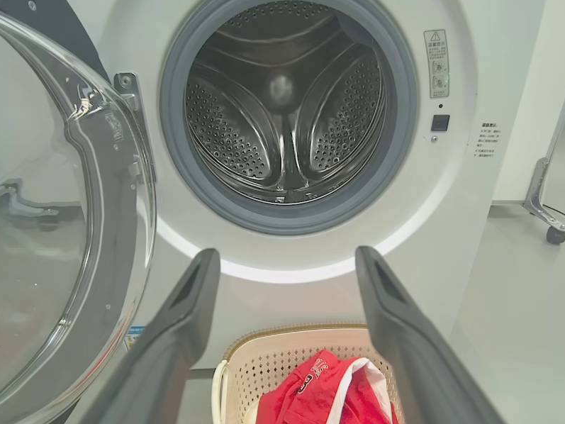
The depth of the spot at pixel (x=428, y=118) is 391 millimeters.
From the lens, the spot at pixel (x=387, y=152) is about 406 millimeters away.
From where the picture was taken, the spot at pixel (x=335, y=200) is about 433 millimeters away.
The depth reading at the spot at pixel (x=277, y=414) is 471 millimeters.
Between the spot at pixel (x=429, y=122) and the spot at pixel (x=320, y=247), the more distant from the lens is the spot at pixel (x=320, y=247).
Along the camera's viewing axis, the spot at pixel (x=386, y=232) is 456 millimeters out.
